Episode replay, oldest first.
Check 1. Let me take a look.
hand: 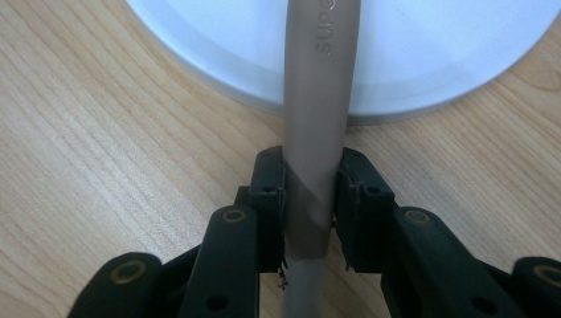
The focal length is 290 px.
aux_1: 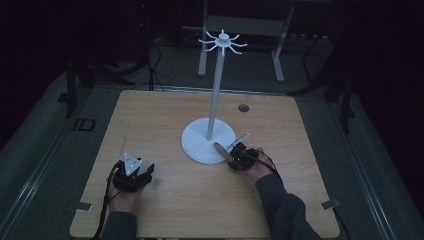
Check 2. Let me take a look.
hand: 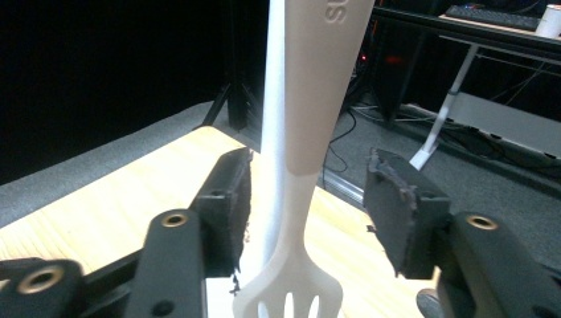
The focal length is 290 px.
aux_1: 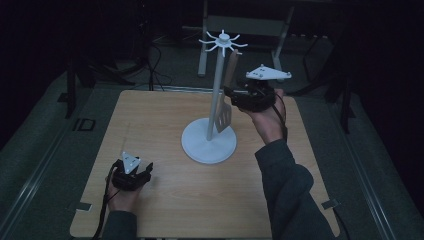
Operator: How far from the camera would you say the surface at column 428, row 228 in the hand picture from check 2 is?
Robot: 72 mm
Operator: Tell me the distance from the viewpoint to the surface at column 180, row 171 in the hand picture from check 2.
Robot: 551 mm
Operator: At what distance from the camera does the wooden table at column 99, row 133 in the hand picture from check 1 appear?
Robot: 113 mm
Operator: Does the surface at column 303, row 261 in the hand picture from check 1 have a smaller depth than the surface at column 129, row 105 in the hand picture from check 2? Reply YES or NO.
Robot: YES
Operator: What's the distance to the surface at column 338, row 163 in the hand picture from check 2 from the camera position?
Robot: 1554 mm
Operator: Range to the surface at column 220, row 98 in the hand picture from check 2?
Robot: 1540 mm
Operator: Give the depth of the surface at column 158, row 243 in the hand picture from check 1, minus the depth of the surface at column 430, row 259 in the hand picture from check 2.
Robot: 33 mm
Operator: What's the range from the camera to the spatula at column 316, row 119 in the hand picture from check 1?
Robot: 76 mm
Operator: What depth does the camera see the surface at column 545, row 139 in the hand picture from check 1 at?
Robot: 121 mm
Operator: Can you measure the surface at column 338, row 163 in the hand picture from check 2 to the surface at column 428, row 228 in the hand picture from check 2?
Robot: 1507 mm
